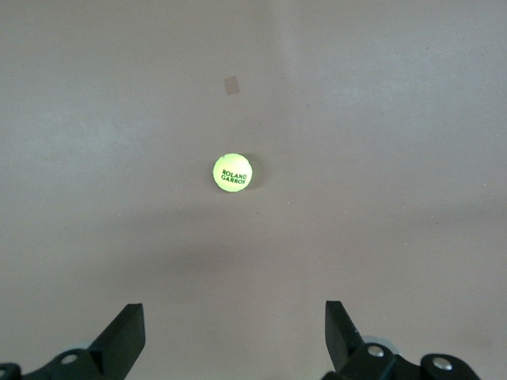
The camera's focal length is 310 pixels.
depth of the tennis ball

The tennis ball sits about 520 mm away.

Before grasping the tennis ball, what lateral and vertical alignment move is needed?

About 29 mm to the left and 71 mm up.

